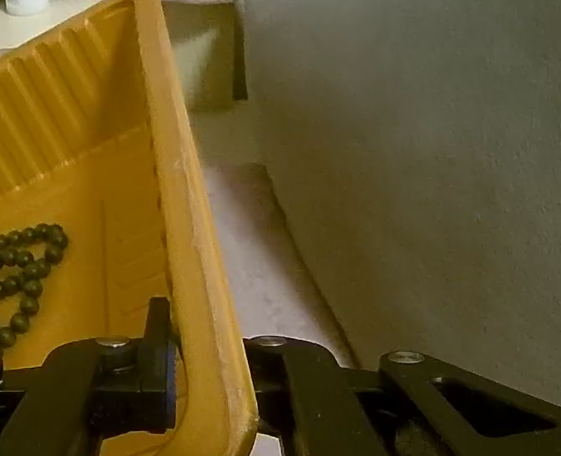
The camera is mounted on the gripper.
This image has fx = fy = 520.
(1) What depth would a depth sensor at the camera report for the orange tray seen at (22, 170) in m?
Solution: 0.258 m
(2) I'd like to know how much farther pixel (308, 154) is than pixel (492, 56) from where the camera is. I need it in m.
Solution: 0.083 m
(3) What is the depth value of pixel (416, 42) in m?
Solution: 0.198 m
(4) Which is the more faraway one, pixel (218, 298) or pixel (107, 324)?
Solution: pixel (107, 324)
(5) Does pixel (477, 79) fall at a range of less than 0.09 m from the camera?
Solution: no
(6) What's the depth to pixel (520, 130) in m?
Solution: 0.165 m
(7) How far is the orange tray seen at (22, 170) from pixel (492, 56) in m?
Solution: 0.222 m
